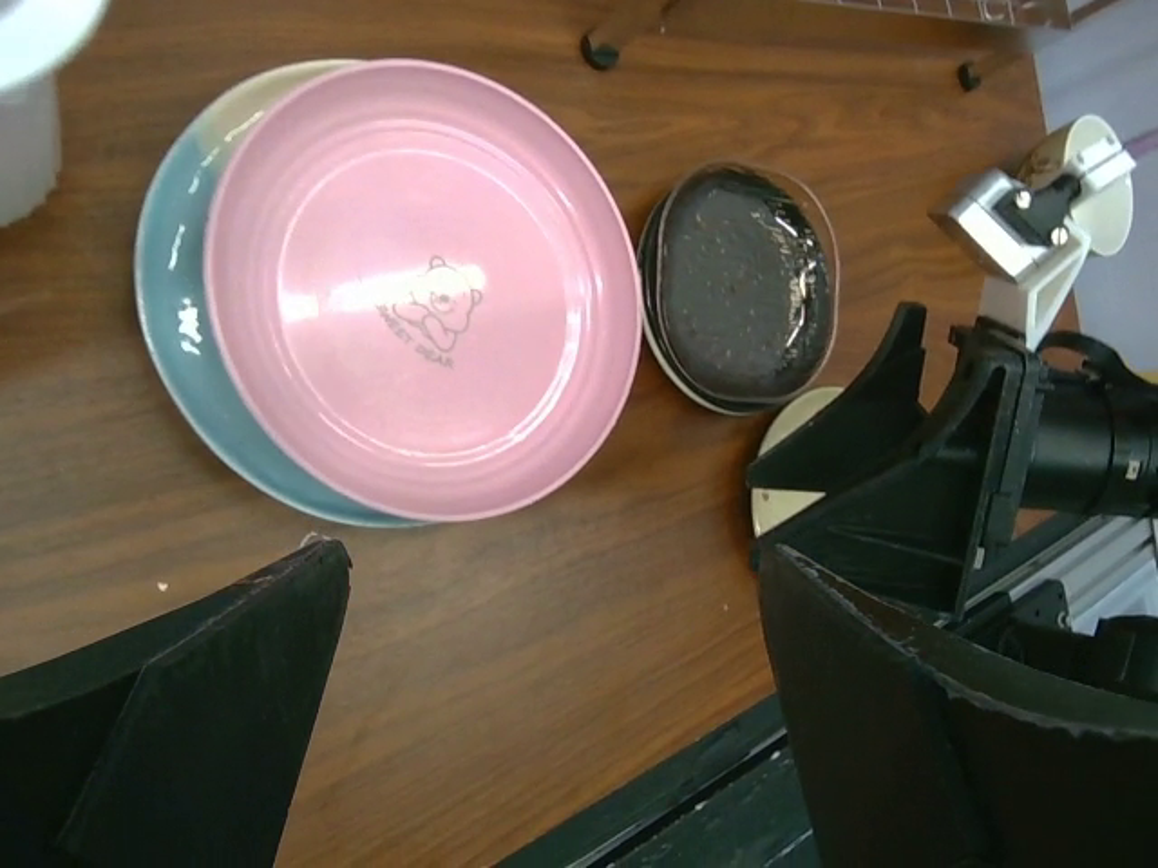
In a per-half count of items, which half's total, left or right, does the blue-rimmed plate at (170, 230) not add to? Right
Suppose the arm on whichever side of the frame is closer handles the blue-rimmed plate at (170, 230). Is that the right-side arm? No
